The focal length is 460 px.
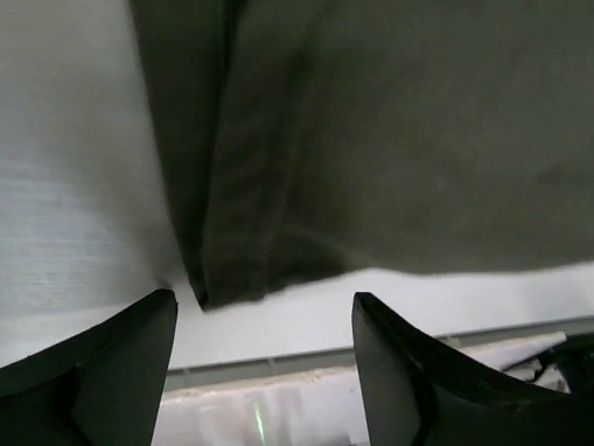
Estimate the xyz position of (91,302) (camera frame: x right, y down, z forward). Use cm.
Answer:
(-6.4, 2.5, 13.9)

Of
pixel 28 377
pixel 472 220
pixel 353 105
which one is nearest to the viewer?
pixel 28 377

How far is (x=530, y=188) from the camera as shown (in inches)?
5.65

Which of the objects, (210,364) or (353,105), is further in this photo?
(210,364)

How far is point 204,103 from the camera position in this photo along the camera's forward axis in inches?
3.33

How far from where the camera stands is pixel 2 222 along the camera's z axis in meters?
0.098

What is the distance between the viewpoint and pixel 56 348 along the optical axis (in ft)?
0.300

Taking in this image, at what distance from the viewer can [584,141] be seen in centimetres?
13.3

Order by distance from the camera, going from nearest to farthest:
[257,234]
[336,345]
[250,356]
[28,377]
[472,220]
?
1. [28,377]
2. [257,234]
3. [472,220]
4. [250,356]
5. [336,345]

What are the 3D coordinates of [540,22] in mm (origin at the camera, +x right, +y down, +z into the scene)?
(46, -38, 90)

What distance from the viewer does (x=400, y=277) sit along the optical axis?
186 mm

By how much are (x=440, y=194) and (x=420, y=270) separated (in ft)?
0.154

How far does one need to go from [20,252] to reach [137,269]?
0.101 feet

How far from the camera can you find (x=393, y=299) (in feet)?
0.692

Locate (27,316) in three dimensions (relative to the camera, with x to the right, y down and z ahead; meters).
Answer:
(-0.083, 0.029, 0.135)

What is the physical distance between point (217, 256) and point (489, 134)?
0.249 ft

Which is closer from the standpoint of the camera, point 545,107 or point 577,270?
point 545,107

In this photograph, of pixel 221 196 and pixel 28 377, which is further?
pixel 221 196

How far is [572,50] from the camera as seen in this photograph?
3.93 inches

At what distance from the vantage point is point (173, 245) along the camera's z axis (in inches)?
4.87

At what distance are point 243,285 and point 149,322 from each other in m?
0.031

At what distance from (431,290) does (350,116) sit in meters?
0.138

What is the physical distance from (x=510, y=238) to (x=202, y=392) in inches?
6.90
